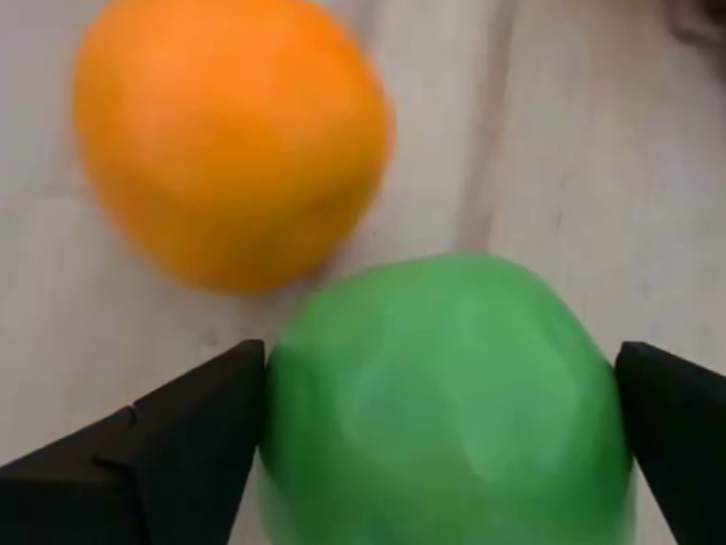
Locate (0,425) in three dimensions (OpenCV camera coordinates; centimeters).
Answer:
(-9.1, 3.8, 13.5)

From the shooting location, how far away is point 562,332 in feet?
0.286

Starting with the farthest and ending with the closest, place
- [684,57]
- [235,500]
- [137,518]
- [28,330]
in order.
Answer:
[684,57], [28,330], [235,500], [137,518]

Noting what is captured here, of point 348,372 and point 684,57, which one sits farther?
point 684,57

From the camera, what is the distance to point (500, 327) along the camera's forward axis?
0.271 ft

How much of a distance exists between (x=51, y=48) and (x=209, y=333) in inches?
3.63

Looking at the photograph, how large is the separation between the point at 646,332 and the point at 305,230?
0.332 ft

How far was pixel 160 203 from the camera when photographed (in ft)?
0.343

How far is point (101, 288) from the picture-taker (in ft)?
0.463

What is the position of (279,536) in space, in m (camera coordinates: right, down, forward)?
(-0.013, 0.042, 0.085)

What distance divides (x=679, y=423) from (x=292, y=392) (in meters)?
0.062

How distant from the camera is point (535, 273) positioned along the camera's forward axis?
147mm

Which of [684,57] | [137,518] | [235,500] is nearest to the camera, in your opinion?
[137,518]

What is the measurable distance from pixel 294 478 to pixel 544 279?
0.095 metres

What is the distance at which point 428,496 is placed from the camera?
0.072 meters

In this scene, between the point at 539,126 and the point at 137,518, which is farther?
the point at 539,126

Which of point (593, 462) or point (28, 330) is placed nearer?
point (593, 462)

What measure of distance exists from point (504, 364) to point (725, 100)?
0.139 m

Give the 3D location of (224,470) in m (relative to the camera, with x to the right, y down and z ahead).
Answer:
(-0.022, 0.032, 0.085)

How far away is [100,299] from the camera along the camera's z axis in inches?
5.54

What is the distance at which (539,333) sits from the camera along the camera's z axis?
0.275ft

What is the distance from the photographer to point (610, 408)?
0.284 ft

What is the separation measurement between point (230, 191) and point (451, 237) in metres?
0.067
